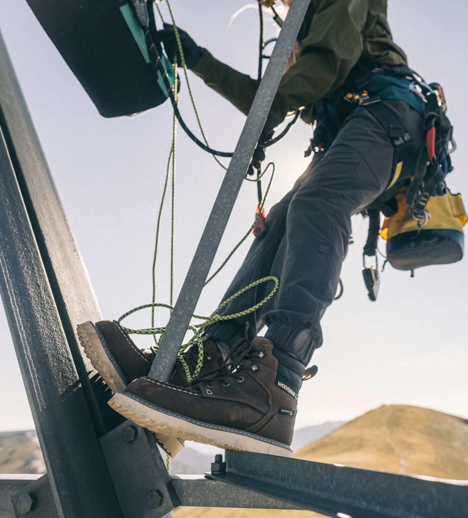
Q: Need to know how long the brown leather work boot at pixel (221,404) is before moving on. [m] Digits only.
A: 0.281
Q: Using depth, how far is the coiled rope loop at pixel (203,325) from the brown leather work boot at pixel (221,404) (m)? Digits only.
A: 0.161
